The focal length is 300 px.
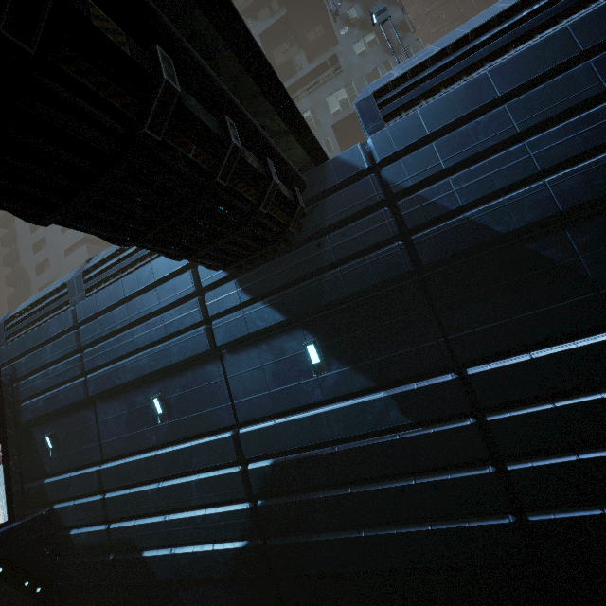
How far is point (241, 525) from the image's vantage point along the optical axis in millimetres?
8141

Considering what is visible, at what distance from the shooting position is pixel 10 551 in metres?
9.95

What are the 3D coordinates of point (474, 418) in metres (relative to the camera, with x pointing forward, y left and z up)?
(6.36, -3.61, -2.44)

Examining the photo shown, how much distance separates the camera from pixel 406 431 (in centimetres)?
679

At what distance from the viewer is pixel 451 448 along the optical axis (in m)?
6.34

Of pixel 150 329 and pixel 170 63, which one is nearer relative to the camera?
pixel 170 63

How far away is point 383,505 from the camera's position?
22.3ft

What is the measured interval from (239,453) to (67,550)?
846 centimetres

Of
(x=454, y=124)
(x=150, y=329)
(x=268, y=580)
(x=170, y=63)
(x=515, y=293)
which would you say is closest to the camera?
(x=170, y=63)

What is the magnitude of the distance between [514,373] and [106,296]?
12486 millimetres

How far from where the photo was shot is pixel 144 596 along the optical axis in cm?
955

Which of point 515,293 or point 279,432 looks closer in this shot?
point 515,293

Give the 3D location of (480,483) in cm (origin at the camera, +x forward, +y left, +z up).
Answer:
(609, -357, -363)

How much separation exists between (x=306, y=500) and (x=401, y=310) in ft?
17.1

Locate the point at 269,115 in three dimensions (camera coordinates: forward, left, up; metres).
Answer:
(6.29, 0.70, 3.90)

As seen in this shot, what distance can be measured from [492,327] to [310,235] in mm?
4736

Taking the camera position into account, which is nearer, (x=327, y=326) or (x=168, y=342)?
(x=327, y=326)

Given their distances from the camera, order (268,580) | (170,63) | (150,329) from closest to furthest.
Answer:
(170,63)
(268,580)
(150,329)

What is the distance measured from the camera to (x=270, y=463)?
796 centimetres

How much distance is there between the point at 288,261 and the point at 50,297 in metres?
11.6

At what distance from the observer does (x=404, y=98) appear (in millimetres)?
7711

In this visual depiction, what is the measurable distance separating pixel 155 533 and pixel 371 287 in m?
9.87

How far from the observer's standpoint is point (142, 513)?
9.56 meters
